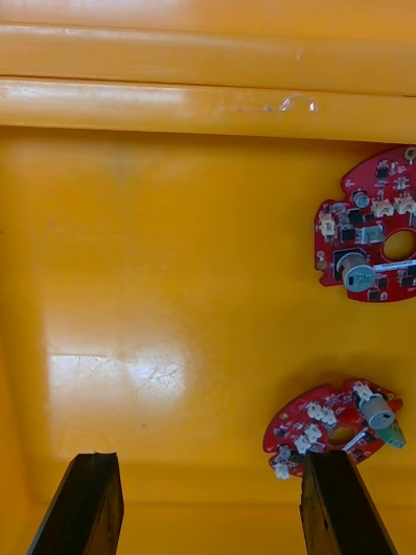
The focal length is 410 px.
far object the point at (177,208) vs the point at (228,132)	point at (177,208)
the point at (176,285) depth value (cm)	23.2
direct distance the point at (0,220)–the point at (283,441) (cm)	21.4
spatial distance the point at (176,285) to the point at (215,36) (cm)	13.4
